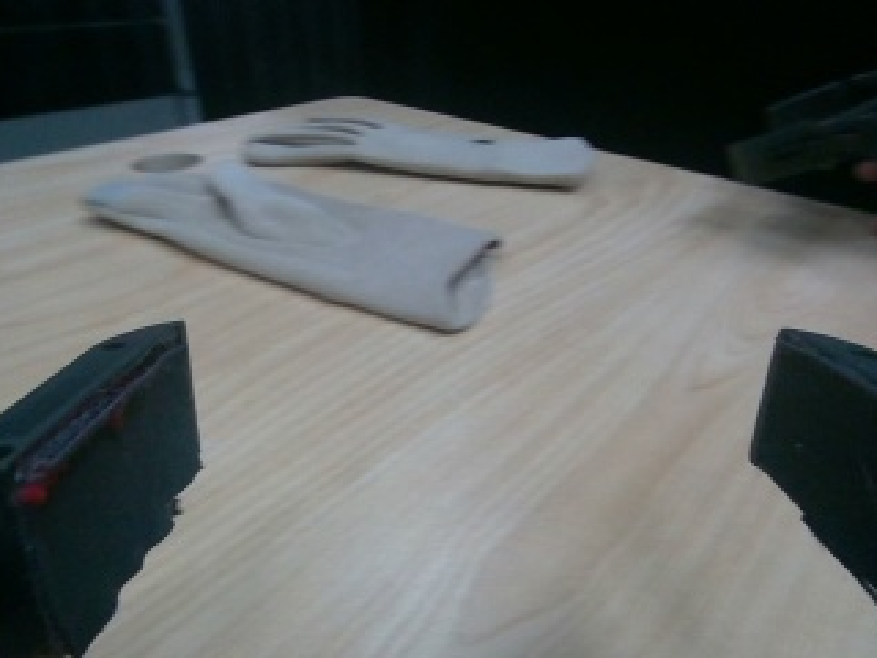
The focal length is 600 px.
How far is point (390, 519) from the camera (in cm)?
16.5
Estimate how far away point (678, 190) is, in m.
0.389
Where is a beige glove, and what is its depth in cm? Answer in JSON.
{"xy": [549, 163], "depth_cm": 39.6}
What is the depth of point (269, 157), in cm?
42.7
